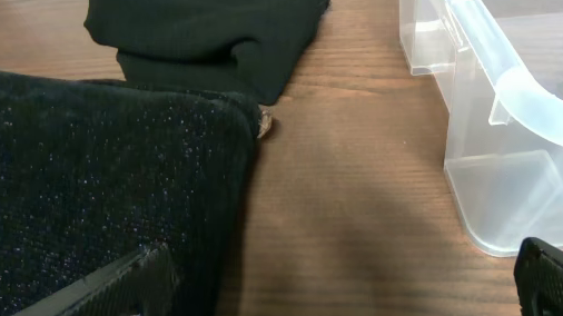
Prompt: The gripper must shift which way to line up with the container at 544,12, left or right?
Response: right

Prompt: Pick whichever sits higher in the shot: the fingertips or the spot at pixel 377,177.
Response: The spot at pixel 377,177

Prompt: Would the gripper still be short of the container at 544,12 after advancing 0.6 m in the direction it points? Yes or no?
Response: No

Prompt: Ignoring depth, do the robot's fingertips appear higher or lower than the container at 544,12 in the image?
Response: Lower

